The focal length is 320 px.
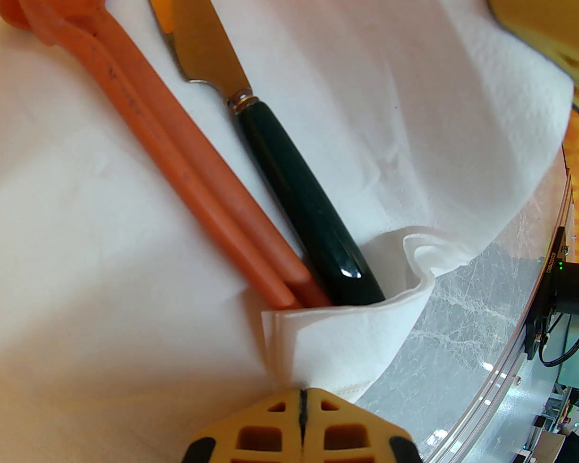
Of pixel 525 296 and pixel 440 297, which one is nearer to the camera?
pixel 440 297

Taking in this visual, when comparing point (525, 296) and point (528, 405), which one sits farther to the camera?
point (528, 405)

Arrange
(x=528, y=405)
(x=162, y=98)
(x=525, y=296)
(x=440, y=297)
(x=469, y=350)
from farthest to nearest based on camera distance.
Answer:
(x=528, y=405), (x=525, y=296), (x=469, y=350), (x=440, y=297), (x=162, y=98)

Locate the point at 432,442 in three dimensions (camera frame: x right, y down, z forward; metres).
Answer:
(0.088, 0.130, 0.146)

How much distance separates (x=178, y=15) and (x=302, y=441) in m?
0.107

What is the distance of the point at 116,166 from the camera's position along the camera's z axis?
0.208 feet

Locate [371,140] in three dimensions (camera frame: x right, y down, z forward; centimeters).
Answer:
(2.8, -3.1, 10.4)

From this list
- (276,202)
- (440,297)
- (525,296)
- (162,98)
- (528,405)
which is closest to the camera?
(162,98)

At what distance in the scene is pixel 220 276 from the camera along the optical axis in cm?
7.8

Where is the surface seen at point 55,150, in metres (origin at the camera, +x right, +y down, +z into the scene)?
(-0.054, -0.019, 0.055)

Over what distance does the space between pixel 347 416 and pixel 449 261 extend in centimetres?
9.1

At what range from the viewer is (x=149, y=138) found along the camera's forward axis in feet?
0.207

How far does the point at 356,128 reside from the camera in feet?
0.329

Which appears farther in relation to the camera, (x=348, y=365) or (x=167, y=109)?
(x=348, y=365)

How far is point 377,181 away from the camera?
4.17 inches

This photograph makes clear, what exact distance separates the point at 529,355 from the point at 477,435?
4.00 inches

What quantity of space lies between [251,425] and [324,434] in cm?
1.7

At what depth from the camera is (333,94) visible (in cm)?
9.4

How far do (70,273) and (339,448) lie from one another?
0.077m

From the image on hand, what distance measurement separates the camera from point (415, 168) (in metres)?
0.117

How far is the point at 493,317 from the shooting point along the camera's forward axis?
173 mm

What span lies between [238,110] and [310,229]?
36 millimetres

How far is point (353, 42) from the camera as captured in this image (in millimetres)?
99
